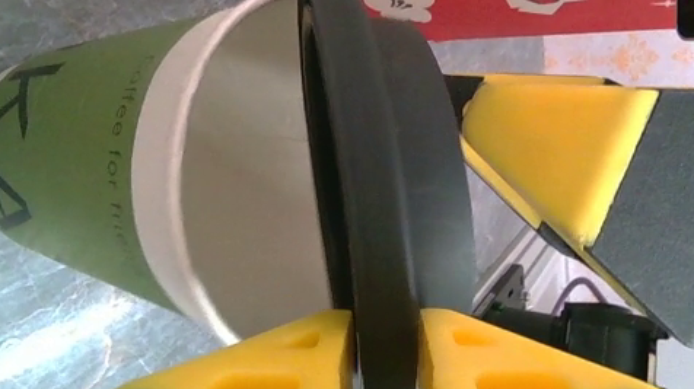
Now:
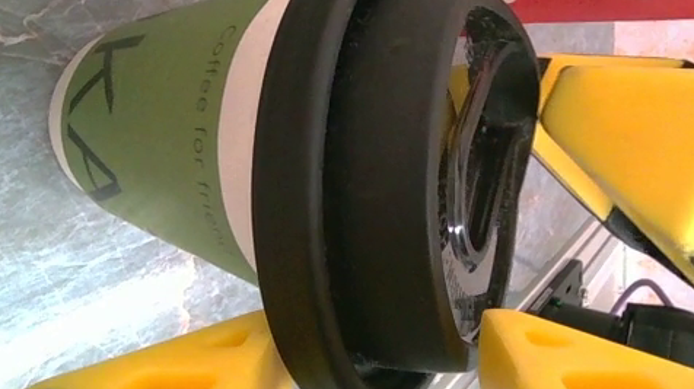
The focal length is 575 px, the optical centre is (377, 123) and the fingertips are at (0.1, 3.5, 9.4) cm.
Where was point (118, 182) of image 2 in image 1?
[28, 209]
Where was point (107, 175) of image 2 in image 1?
[17, 202]
